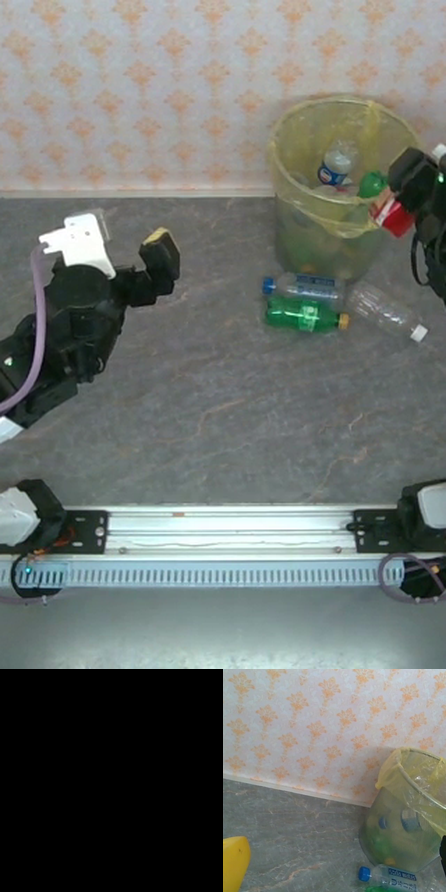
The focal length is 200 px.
**For alignment with the loose yellow liner located at <393, 766>, would you move the gripper left or right?
A) left
B) right**
B) right

**fingertips to the loose yellow liner located at <393, 766>, forward component along the gripper's pointing direction only?
A) 66 centimetres
B) 240 centimetres
C) 34 centimetres
D) 126 centimetres**
C) 34 centimetres

